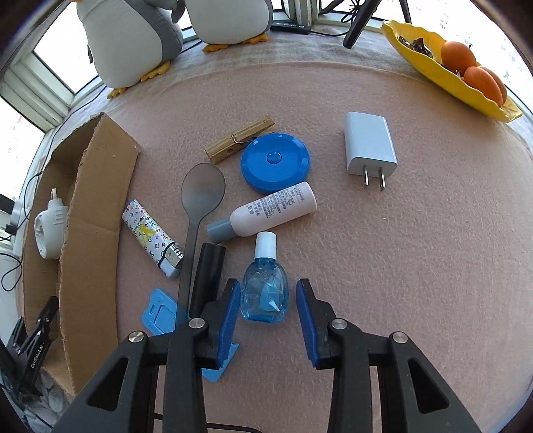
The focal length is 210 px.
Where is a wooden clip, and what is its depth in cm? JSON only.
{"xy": [236, 142], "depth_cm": 14.7}
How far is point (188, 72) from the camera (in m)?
0.211
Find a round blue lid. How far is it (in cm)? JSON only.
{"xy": [274, 163], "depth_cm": 13.6}
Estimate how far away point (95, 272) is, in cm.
11.9
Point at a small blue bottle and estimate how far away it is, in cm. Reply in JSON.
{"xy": [265, 287], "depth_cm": 11.0}
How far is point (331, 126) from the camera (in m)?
0.153
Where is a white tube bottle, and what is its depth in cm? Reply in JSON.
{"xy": [289, 203], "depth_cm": 12.2}
